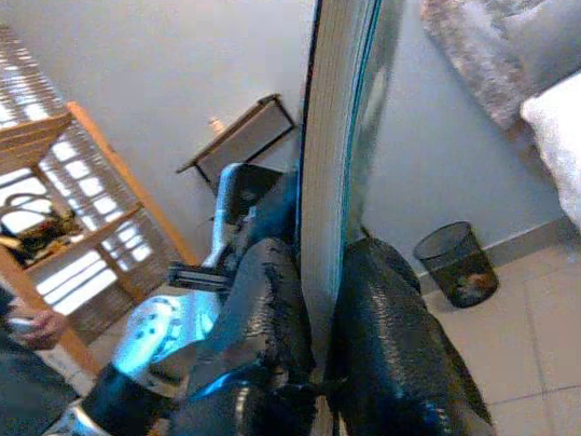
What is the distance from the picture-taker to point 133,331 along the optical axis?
307 millimetres

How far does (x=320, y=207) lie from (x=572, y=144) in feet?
3.365

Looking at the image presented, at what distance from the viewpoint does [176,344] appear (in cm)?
28.6

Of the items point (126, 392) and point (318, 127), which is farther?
point (126, 392)

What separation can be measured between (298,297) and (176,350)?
0.239 m

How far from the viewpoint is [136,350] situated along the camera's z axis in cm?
29.7

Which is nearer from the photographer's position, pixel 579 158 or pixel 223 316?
pixel 223 316

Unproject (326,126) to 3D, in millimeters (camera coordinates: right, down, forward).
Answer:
(5, -14, 66)

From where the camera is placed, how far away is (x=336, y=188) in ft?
0.228

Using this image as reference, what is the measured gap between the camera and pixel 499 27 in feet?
4.334

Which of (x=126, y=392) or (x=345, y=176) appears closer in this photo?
(x=345, y=176)

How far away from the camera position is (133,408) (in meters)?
0.302

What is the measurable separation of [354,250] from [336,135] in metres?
0.022

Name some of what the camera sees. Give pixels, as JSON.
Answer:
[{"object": "small bin", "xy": [455, 261]}]

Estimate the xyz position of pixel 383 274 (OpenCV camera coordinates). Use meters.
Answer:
(0.015, 0.009, 0.071)

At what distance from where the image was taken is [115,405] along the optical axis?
0.300 m

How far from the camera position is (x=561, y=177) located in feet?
2.981

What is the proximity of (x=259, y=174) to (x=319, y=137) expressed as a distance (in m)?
0.216
